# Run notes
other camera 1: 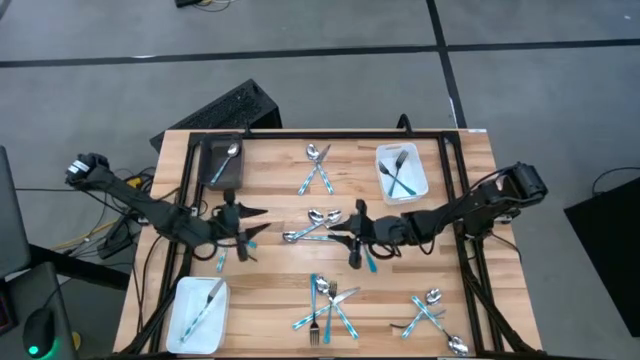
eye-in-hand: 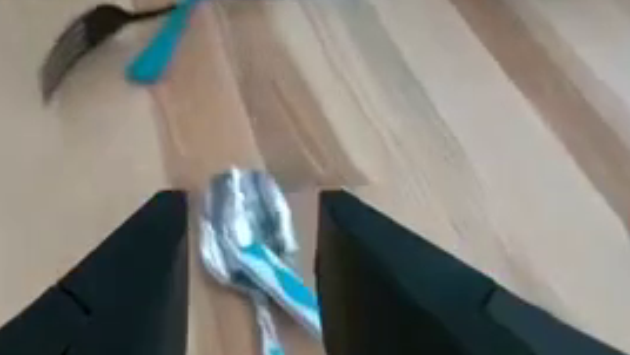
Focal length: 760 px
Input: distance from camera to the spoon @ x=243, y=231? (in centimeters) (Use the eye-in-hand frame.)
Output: 28.8 cm.
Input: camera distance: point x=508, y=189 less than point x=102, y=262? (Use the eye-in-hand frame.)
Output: No.
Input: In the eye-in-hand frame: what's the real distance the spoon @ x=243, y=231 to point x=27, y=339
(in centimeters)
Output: 22.6 cm.
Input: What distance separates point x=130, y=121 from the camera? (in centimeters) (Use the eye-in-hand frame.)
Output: 34.8 cm.
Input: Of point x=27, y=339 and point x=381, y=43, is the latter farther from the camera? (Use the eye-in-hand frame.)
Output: Yes.
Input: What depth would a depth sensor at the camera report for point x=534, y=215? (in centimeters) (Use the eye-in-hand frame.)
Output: 32.7 cm.
